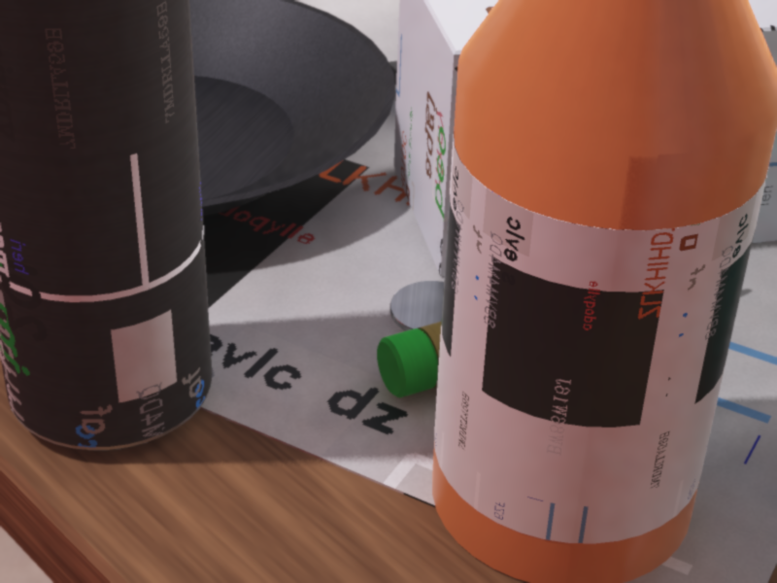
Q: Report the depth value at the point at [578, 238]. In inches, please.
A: About 10.4 inches from the camera.
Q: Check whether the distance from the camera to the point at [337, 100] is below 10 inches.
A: No.
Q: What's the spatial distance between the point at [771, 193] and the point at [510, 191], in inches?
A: 7.2 inches or so.
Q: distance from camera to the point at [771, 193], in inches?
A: 16.7 inches from the camera.
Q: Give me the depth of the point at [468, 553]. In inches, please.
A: Somewhere near 12.9 inches.
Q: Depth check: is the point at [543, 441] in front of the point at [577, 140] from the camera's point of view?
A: No.
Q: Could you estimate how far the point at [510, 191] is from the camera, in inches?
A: It's about 10.5 inches away.
